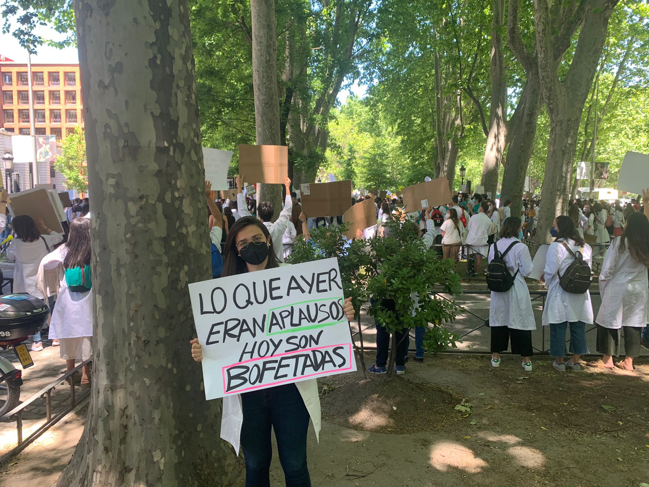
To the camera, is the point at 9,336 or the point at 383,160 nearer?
the point at 9,336

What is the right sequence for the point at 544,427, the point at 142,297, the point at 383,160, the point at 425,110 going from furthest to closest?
the point at 383,160, the point at 425,110, the point at 544,427, the point at 142,297

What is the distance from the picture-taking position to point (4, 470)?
3930 millimetres

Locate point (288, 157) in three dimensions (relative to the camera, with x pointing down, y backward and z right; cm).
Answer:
(-293, -1759, -121)

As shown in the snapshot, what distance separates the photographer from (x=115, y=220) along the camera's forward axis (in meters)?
2.65

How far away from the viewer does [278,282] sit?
2.65 m

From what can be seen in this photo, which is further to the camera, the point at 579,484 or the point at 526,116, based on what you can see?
the point at 526,116

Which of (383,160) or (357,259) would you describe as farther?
(383,160)

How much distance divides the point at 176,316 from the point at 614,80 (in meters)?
34.5

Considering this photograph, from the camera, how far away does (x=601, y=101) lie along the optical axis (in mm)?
36781

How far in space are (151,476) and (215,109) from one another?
52.9ft

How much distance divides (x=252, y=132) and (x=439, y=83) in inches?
473

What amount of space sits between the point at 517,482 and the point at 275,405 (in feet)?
6.91

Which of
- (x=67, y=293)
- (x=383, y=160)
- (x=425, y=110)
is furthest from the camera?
(x=383, y=160)

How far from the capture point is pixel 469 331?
719 centimetres

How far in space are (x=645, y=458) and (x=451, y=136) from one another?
2418cm

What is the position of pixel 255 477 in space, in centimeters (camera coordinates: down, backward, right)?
(122, -271, -36)

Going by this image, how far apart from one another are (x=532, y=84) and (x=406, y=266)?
11.6 m

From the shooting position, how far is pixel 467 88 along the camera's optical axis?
2106 cm

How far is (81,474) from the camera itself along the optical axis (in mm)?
2926

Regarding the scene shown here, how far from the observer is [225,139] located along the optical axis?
21.7 meters

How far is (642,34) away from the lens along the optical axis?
2038cm

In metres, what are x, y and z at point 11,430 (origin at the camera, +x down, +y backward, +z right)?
(1.70, -4.72, -2.85)
